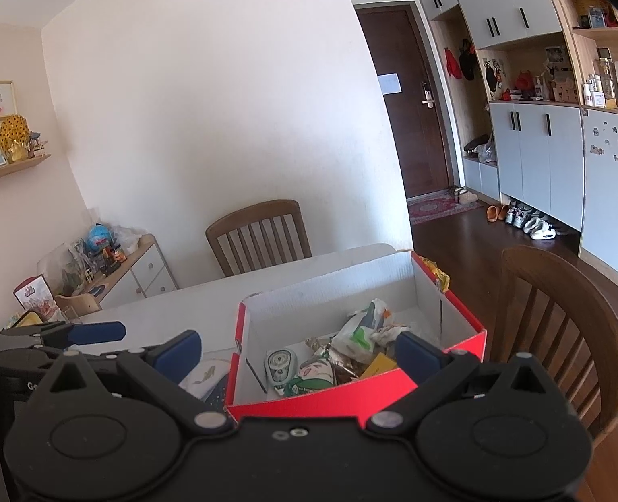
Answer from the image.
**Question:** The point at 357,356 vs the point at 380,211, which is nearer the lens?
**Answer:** point at 357,356

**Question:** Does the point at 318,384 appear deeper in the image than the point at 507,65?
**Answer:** no

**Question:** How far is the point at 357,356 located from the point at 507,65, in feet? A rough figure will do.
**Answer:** 9

